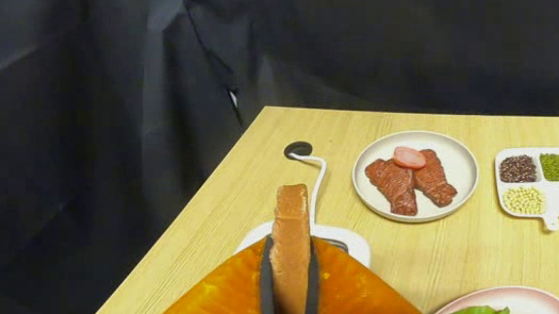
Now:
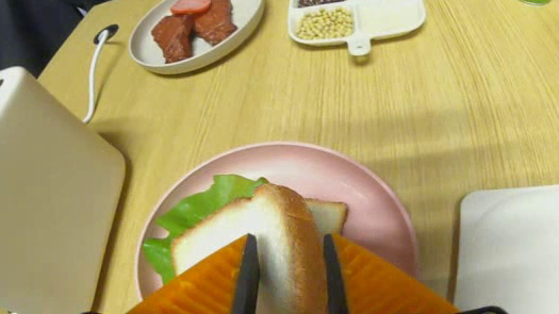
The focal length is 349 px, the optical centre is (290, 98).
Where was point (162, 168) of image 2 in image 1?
hidden
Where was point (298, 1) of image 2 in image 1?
[501, 174]
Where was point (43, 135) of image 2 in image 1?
hidden
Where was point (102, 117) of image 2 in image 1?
hidden
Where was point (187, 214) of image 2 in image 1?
out of view
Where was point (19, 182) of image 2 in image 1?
out of view
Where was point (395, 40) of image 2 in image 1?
out of view
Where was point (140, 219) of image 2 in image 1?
out of view
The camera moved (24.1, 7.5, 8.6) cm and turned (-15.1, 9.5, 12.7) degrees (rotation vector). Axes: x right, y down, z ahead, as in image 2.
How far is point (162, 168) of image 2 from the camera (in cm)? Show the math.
In image 1: hidden, so can't triangulate
Depth ≈ 30.8 cm
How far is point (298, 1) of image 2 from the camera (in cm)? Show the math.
In image 1: (501, 174)
Lens distortion: too large to triangulate
Depth ≈ 43.0 cm
